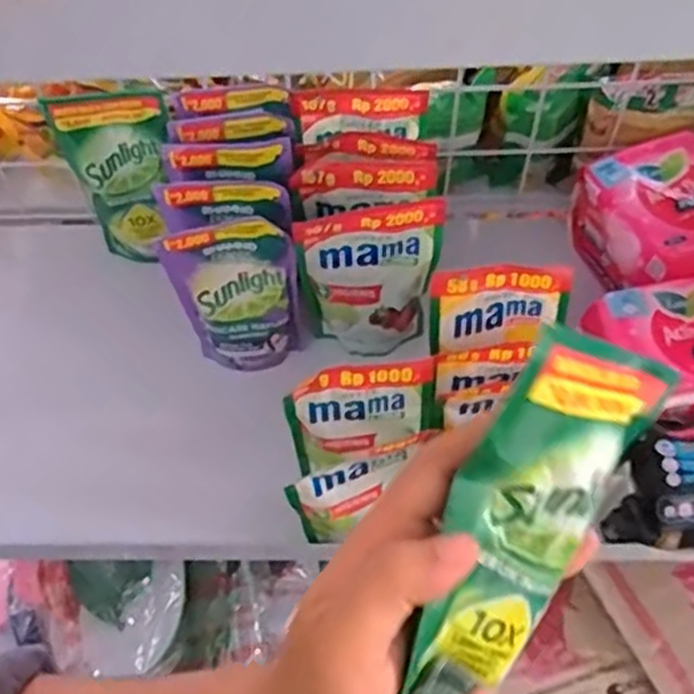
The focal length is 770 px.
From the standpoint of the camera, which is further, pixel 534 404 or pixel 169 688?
pixel 169 688

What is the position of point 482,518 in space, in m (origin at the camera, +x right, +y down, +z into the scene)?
(0.046, 0.058, 0.264)

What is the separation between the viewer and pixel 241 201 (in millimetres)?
507

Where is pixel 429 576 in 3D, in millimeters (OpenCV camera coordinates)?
(26, 72, 244)

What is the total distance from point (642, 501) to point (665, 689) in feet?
1.20

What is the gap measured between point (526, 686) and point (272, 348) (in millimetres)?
418

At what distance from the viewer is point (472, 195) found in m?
0.66

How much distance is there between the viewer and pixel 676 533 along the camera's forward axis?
1.412ft

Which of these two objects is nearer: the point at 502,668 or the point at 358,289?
the point at 502,668

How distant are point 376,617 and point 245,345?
34.0 centimetres

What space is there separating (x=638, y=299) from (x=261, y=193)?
0.26 m

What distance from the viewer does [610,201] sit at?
0.57m

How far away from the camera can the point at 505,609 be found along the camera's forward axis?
0.28 m

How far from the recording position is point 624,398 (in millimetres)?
276

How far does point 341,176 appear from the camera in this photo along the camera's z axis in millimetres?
520

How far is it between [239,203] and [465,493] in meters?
0.30

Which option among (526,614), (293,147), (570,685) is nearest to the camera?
(526,614)

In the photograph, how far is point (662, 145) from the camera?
1.924 feet

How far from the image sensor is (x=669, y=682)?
0.70m

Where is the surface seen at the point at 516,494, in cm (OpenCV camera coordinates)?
(5.7, 5.0, 26.1)

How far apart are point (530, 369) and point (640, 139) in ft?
1.40

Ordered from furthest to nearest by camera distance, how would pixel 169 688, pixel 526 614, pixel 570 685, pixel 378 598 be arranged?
pixel 570 685, pixel 169 688, pixel 526 614, pixel 378 598
